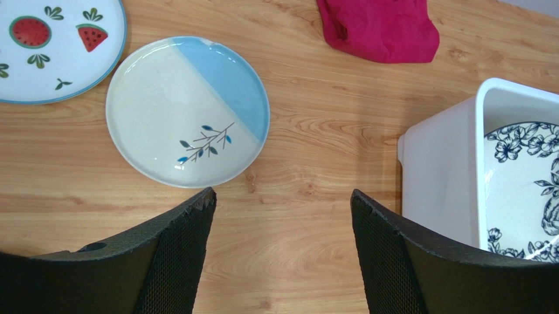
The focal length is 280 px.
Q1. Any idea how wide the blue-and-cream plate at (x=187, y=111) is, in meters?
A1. 0.210 m

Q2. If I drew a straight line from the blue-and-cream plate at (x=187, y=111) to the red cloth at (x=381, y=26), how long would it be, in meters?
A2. 0.341 m

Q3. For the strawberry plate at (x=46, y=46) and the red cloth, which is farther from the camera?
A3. the red cloth

